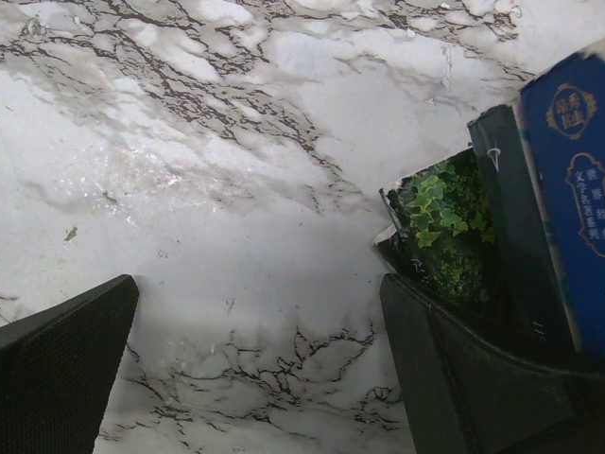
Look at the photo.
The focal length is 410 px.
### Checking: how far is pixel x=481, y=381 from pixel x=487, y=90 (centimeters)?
13 cm

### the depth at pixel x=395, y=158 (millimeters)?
161 mm

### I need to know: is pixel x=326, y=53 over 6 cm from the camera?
Yes

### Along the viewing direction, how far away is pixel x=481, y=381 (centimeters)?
8 cm

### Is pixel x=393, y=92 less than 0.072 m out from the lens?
No

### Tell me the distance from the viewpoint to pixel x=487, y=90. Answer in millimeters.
165 mm

